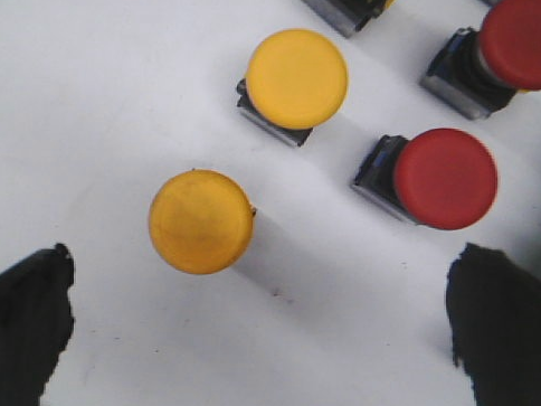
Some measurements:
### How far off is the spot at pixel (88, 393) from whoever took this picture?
Looks like 27 centimetres.

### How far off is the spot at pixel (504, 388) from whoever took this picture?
Looks like 9 centimetres.

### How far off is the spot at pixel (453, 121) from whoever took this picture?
Looks like 28 centimetres.

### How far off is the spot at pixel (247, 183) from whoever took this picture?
Looks like 27 centimetres.

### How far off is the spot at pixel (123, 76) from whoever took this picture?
Looks like 27 centimetres.

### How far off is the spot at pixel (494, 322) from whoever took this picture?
Looks like 9 centimetres.

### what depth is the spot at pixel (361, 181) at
Estimated at 26 centimetres.

